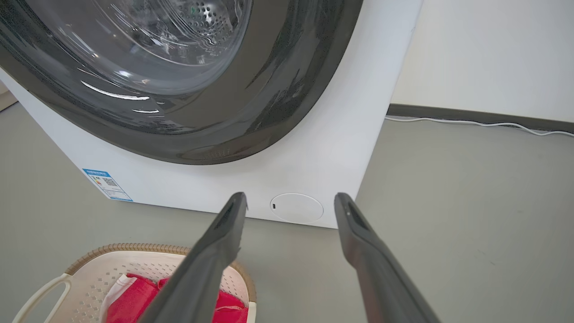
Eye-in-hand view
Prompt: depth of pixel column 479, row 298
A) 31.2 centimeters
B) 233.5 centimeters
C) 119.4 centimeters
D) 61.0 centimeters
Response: A

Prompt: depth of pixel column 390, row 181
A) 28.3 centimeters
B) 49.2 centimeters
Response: B

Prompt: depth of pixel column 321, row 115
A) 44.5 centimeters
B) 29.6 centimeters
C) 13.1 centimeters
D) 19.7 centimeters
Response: B

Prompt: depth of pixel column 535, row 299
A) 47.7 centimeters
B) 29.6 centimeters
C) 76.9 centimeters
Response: B

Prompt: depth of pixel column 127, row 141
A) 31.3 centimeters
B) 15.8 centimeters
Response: A

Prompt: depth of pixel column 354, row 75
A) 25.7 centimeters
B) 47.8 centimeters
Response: A

